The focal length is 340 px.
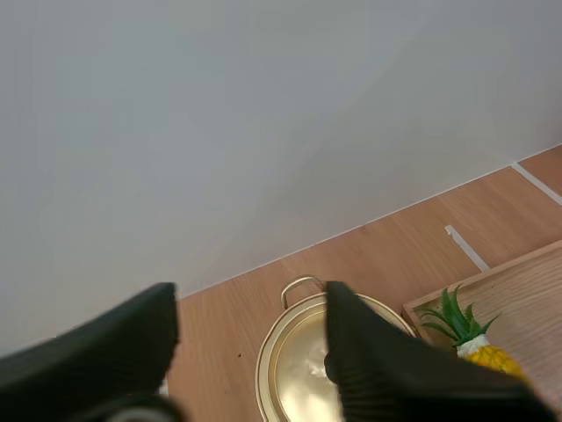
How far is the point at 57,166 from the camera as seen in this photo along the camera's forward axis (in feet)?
0.994

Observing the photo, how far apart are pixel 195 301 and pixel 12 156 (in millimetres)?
305

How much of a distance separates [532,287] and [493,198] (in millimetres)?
156

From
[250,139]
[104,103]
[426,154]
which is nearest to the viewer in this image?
[104,103]

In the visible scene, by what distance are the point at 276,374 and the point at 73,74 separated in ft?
1.075

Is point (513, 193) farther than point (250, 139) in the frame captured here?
Yes

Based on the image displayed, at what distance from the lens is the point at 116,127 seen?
0.971 feet

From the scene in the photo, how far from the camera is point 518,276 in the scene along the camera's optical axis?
429mm

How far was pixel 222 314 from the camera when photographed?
489 mm

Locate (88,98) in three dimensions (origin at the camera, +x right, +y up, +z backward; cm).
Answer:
(-15.9, 9.0, -27.1)

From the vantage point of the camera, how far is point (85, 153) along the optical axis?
0.303m

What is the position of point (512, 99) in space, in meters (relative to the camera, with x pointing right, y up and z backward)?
(0.298, 0.146, -0.448)

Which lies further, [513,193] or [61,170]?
[513,193]

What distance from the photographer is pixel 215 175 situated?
1.221 ft

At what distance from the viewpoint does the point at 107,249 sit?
15.61 inches

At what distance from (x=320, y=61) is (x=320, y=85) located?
2.4cm

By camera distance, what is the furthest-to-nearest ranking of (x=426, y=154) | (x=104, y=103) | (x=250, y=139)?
(x=426, y=154)
(x=250, y=139)
(x=104, y=103)

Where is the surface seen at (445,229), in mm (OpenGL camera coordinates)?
(235, -29, -505)

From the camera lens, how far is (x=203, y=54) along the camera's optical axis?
0.913ft

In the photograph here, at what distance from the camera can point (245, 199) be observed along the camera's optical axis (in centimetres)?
41.4

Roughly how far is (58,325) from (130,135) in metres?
0.327

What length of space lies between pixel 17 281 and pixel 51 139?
203 mm

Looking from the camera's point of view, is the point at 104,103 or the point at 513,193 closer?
the point at 104,103
